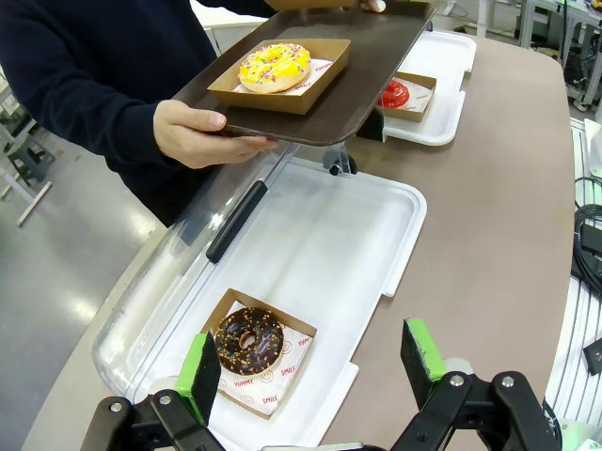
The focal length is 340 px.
Farther one, the spot at pixel [215, 190] or the spot at pixel [83, 192]?
The spot at pixel [83, 192].
which of the spot at pixel [123, 191] and the spot at pixel [206, 399] does the camera see from farther away
The spot at pixel [123, 191].
When you look at this photo, can you tell me which of the two, the spot at pixel [411, 169] or the spot at pixel [386, 43], is positioned farther away from the camera that took it?
The spot at pixel [411, 169].
What depth would a depth sensor at the camera report for the spot at pixel [262, 38]? Round it.
Approx. 47 cm.
